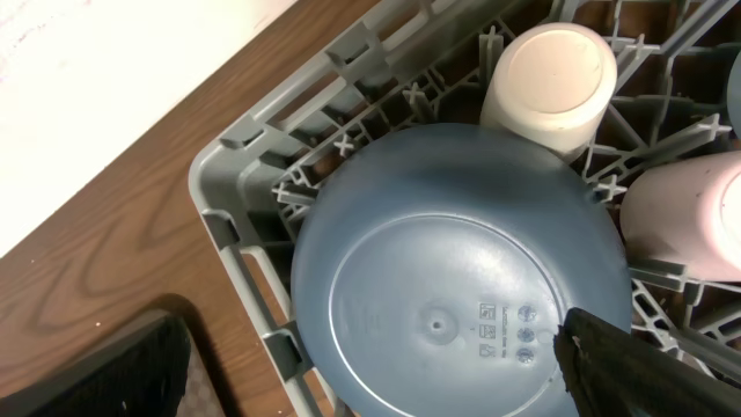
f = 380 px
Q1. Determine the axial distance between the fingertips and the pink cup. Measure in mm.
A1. 92 millimetres

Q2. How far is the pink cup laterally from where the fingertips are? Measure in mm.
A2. right: 151 millimetres

